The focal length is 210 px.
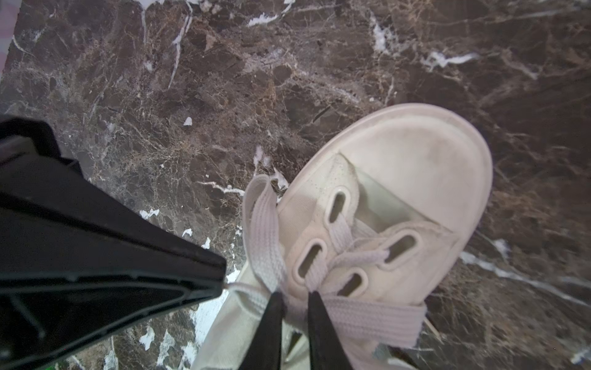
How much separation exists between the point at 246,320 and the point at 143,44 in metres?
0.281

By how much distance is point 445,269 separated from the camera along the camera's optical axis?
10.4cm

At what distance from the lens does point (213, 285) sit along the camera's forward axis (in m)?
0.087

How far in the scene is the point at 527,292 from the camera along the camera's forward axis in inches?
4.92

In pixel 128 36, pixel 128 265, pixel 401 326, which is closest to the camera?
pixel 128 265

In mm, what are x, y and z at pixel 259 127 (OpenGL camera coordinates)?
(-31, 48, -182)

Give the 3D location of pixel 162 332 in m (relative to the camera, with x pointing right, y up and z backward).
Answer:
(-0.134, -0.139, -0.210)

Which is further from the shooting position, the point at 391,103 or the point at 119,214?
the point at 391,103

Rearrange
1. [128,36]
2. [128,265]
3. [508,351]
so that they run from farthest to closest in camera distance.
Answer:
1. [128,36]
2. [508,351]
3. [128,265]

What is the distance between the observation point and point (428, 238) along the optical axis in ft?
0.320

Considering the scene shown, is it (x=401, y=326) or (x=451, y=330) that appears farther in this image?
(x=451, y=330)

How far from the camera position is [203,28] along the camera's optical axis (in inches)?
8.00

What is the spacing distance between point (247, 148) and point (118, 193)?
0.169 meters

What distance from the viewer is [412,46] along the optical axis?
0.147m

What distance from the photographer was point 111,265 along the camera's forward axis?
0.066m

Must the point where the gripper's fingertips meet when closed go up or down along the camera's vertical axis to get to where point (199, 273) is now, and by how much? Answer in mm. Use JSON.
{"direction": "up", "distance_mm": 18}

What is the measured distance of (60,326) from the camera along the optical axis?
79 millimetres

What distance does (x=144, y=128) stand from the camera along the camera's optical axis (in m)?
0.224

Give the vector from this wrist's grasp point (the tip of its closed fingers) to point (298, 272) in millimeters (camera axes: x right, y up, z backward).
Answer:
(3, 10, -11)

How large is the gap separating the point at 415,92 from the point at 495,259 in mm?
114

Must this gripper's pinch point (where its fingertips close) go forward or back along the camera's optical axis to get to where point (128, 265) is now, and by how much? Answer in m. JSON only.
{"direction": "back", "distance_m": 0.025}

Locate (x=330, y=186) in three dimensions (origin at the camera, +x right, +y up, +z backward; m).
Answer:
(0.020, 0.000, -0.118)

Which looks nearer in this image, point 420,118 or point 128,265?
point 128,265

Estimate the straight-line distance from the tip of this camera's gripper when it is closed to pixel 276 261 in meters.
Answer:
0.019

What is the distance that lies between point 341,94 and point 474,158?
98 millimetres

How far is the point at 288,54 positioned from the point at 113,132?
0.220 meters

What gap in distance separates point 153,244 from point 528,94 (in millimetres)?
216
